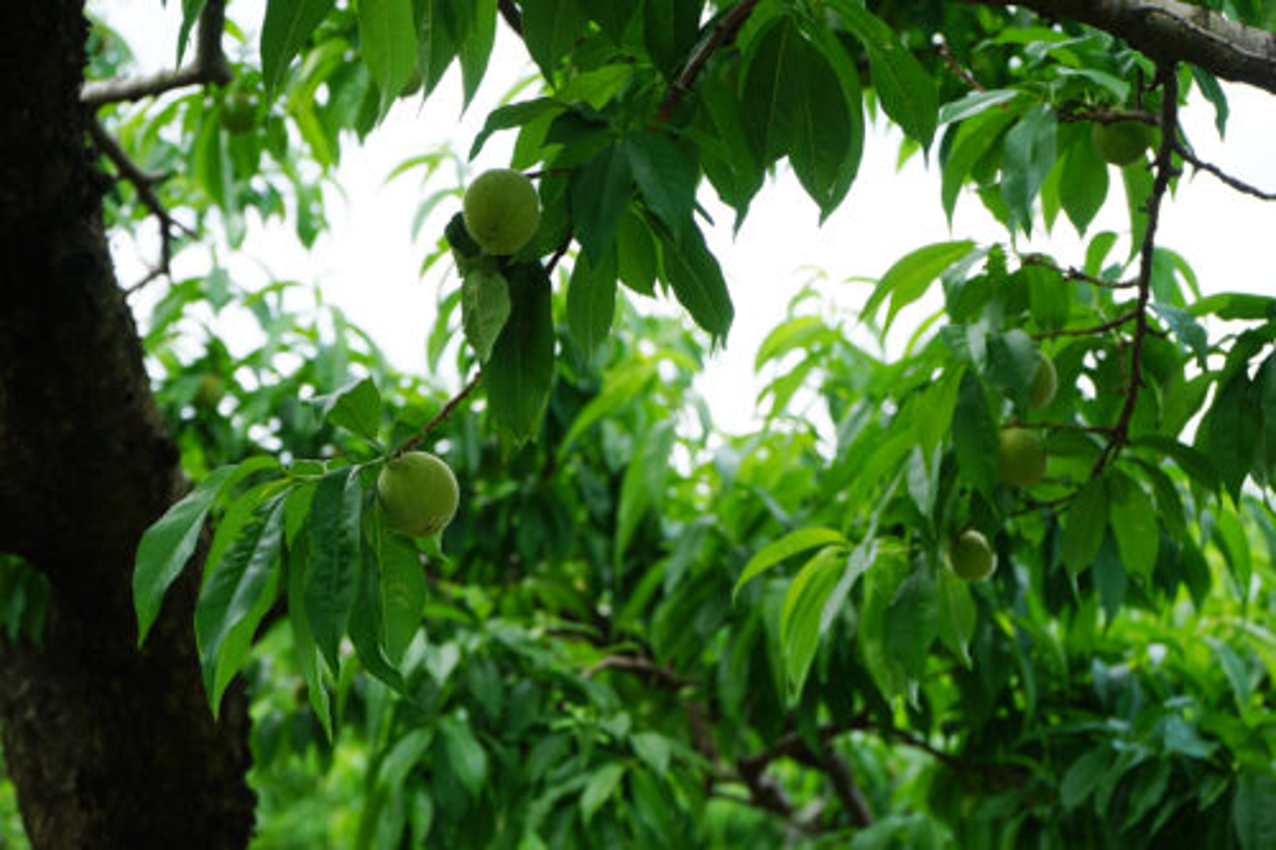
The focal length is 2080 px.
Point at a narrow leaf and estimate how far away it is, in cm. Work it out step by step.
Location: (333, 557)
Opposite edges: (327, 662), (340, 470)
Apparent span = sqrt((340 - 327)^2 + (662 - 470)^2) = 192 px
Real span ≈ 10.4 cm
Depth = focal length * real span / apparent span = 2080 * 10.4 / 192 = 112.7 cm
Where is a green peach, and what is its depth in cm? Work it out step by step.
Location: (417, 493)
Opposite edges: (401, 455), (435, 532)
Apparent span = sqrt((435 - 401)^2 + (532 - 455)^2) = 84 px
Real span ≈ 4.8 cm
Depth = focal length * real span / apparent span = 2080 * 4.8 / 84 = 118.9 cm
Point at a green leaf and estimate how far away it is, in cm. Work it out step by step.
Location: (238, 598)
Opposite edges: (210, 705), (279, 496)
Apparent span = sqrt((279 - 210)^2 + (705 - 496)^2) = 220 px
Real span ≈ 12.3 cm
Depth = focal length * real span / apparent span = 2080 * 12.3 / 220 = 116.3 cm
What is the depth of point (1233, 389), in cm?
139.8
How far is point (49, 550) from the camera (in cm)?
169.5
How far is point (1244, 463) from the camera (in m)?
1.386
